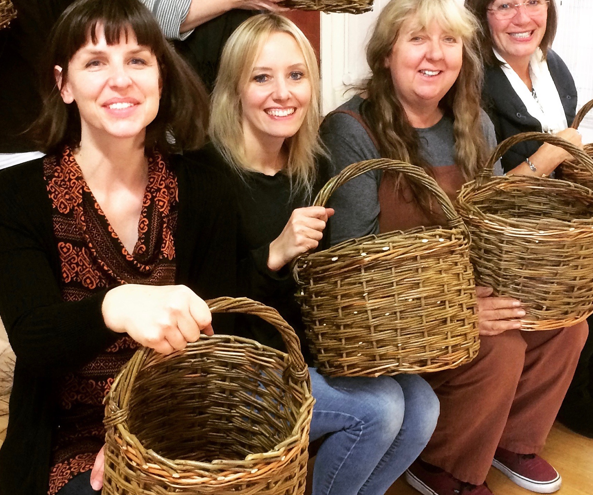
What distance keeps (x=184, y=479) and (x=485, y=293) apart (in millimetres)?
884

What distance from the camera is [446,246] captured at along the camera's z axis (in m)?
1.30

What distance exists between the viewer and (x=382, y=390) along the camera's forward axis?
4.72ft

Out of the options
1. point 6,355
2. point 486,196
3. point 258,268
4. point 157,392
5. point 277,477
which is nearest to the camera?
point 277,477

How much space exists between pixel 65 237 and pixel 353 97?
85cm

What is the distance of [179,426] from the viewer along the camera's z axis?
127 cm

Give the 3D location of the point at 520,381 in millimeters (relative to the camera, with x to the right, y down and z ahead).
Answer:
(529, 317, 1793)

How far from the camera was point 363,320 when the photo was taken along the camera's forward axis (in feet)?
4.23

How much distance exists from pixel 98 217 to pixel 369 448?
0.65m

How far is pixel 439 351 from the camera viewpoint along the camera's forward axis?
1320 millimetres

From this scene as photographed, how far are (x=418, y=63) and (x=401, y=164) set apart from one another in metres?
0.42

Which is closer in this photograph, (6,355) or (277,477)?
(277,477)

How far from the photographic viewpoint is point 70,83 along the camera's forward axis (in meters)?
1.23

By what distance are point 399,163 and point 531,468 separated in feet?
2.87

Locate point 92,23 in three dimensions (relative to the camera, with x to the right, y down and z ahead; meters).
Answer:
(-0.32, -0.35, 1.20)

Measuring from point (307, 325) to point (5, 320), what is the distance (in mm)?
515

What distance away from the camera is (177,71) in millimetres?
1324

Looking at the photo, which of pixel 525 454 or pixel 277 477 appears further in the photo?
pixel 525 454

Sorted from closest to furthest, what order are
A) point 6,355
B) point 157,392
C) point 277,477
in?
1. point 277,477
2. point 157,392
3. point 6,355

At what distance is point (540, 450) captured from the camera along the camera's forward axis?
1.87m

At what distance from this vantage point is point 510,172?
1.89m

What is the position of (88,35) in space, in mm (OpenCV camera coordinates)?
(-330, -336, 1207)
